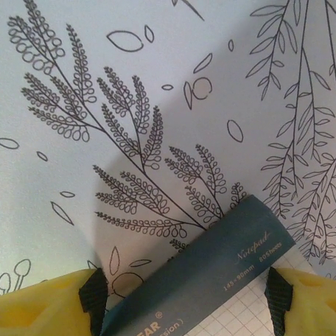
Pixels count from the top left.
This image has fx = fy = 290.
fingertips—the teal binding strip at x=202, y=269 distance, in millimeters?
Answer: 10 millimeters.
